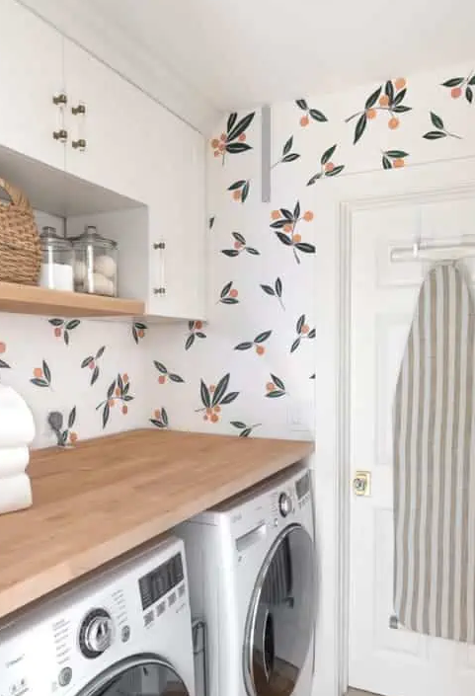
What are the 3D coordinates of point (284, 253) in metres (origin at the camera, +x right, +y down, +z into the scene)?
(0.19, -0.36, 2.12)

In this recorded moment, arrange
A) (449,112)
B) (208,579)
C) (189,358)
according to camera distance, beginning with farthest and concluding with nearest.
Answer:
(189,358), (449,112), (208,579)

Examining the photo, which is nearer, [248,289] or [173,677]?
[173,677]

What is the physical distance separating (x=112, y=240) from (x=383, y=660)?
6.10ft

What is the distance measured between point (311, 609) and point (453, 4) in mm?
1951

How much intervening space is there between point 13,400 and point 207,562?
0.61 m

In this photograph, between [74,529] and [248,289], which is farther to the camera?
[248,289]

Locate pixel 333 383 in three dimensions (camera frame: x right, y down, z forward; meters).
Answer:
(0.36, 0.14, 2.01)

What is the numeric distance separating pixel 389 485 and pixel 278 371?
1.98 feet

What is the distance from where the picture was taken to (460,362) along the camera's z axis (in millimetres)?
1855

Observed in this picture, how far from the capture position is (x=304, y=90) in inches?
81.1

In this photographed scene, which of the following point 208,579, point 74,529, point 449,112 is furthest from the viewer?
point 449,112

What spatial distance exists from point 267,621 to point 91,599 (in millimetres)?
836

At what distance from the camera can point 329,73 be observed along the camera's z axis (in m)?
1.94

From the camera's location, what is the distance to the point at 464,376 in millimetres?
1849

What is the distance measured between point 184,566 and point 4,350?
98 centimetres

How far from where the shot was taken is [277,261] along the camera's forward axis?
2.14 meters

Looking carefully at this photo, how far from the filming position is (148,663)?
1.00 meters

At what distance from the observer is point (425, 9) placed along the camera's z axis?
1.57 m

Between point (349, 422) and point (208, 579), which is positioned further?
point (349, 422)

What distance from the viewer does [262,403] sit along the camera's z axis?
2160mm

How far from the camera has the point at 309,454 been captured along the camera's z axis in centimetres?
200

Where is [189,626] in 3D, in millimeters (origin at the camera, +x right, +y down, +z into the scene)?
(-105, 609, 1151)
